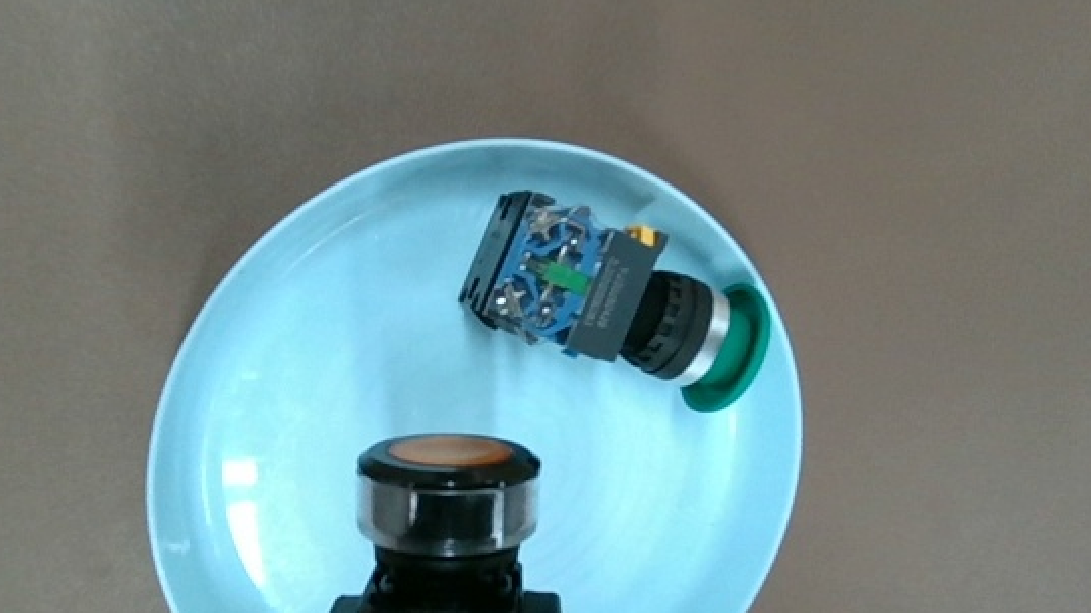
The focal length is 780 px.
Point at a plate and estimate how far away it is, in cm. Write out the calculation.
Position in the image: (333, 343)
Edges: (161, 402), (799, 432)
Size in pixels = √((799 - 161)² + (432 - 402)²) = 639 px
Actual size ≈ 17.8 cm
Depth = focal length · actual size / size in pixels = 780 · 17.8 / 639 = 21.7 cm
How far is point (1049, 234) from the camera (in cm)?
26.9
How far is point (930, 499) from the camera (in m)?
0.279
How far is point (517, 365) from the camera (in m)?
0.224
